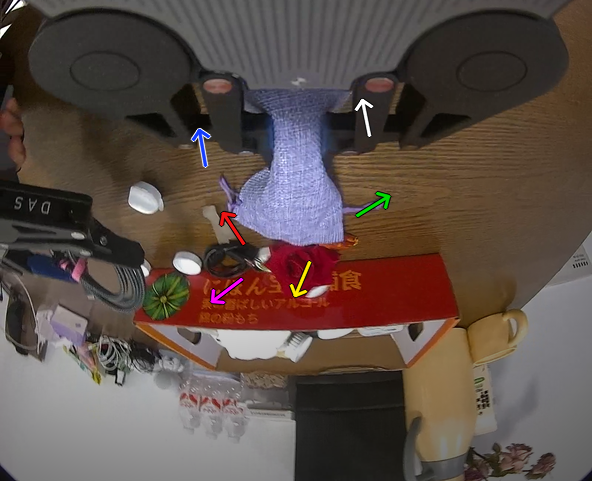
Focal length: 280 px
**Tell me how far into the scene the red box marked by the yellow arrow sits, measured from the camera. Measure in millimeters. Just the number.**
231

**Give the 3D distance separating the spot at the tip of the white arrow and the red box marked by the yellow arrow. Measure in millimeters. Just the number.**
188

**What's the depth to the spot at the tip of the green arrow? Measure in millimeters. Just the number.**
201

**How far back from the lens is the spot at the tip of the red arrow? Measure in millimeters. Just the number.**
220

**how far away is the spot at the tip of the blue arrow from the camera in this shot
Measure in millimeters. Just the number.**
93

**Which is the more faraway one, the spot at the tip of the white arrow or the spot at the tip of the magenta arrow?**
spot at the tip of the magenta arrow

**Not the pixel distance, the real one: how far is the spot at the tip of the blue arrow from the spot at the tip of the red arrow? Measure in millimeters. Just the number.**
132

